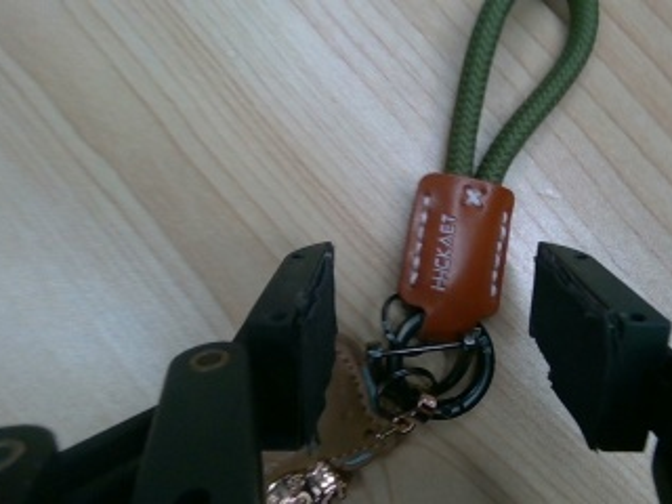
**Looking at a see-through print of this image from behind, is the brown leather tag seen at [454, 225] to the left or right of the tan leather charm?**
Left

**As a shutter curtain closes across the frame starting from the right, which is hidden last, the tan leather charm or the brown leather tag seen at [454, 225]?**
The tan leather charm

